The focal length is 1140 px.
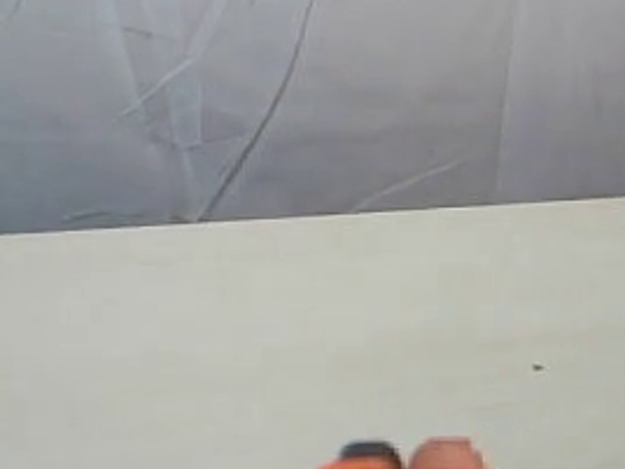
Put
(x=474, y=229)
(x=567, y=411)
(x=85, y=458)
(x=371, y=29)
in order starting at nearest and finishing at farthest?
(x=85, y=458) < (x=567, y=411) < (x=474, y=229) < (x=371, y=29)

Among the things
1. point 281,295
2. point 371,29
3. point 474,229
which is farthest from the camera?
point 371,29

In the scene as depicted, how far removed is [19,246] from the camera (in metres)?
0.744

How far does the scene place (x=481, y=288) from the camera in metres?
0.717

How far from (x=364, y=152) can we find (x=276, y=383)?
1.163 feet

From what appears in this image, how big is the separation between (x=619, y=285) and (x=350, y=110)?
11.16 inches

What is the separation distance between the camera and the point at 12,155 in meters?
0.905

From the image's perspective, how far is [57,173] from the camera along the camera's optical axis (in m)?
0.915

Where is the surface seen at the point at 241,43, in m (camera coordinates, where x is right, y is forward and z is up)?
(-0.053, 0.871, 0.145)

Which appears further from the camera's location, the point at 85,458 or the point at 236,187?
the point at 236,187

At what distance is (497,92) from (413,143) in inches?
3.16

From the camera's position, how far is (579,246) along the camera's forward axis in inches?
30.44

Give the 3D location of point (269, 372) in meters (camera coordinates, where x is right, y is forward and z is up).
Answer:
(-0.023, 0.629, -0.075)

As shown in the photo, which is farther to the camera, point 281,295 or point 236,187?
point 236,187

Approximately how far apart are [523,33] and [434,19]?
75 mm

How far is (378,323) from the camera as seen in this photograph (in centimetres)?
67.7

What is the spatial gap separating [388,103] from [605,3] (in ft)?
0.622

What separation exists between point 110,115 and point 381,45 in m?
0.214

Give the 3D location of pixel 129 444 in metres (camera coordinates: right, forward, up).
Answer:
(-0.089, 0.572, -0.102)

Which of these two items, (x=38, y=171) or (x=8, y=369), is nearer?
(x=8, y=369)

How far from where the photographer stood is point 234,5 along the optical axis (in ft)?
2.802

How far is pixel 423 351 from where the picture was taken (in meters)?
0.651

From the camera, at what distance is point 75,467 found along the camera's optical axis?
0.555 metres
